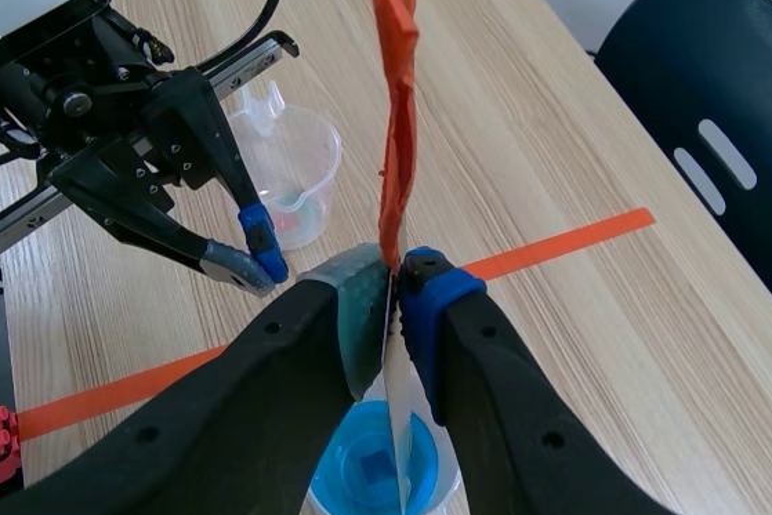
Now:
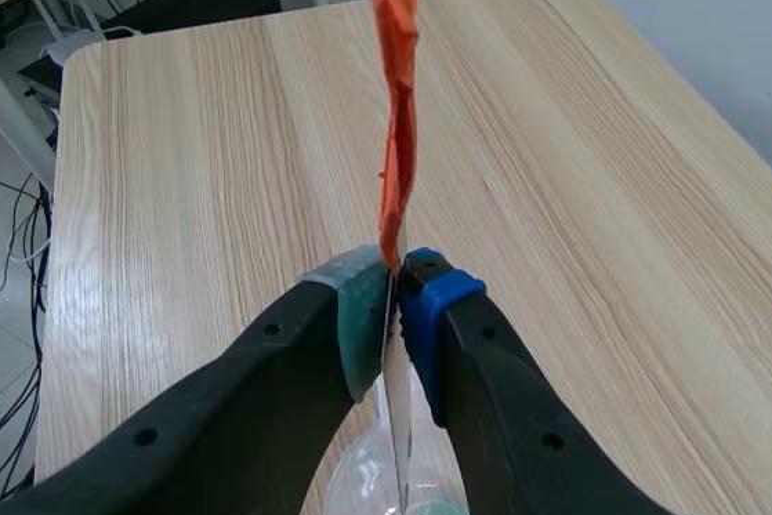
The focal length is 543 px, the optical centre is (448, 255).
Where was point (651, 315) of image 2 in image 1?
[452, 101]
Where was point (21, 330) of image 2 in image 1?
out of view
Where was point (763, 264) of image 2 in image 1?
[536, 74]
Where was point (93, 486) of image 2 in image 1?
on the gripper
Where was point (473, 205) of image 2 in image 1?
[329, 27]
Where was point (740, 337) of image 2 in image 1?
[512, 116]
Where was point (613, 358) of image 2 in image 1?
[422, 124]
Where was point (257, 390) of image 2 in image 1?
on the gripper
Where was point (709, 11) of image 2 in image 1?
out of view
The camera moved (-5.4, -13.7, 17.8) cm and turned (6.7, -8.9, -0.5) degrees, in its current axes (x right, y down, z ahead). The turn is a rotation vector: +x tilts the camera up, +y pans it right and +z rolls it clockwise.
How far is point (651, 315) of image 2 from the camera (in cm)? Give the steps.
Same point in image 1: (452, 101)
Lens distortion: small
With the camera's turn undone = (452, 101) rotated by (-6.7, 8.9, 0.5) degrees = (537, 167)
Parallax in y = 167 - 315 = -148 px
Pixels from centre = 167 - 255 = -88 px
Depth = (focal length * move down - pixels from centre * move ahead) / parallax = (543 * (-13.7) - (-88) * 17.8) / (-148) = (-7439.1 - (-1566.4)) / (-148) = -5872.7 / (-148) = 39.7 cm
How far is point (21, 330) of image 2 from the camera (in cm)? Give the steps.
Same point in image 1: out of view, so can't triangulate
Depth by eye ~ 129.7 cm
